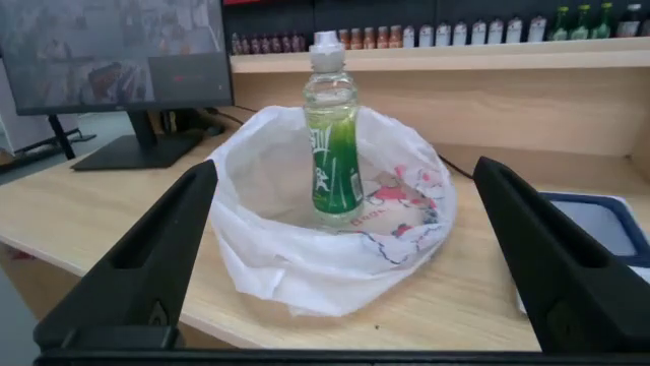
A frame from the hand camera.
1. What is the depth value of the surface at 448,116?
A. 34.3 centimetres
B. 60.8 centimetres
B
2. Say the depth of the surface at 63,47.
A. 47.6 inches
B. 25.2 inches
B
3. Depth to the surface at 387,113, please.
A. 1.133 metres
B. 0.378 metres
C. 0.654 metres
C
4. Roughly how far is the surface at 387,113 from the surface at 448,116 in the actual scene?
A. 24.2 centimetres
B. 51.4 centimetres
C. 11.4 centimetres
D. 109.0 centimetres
C
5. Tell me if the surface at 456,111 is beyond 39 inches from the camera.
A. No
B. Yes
A
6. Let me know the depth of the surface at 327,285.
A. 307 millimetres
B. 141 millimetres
A
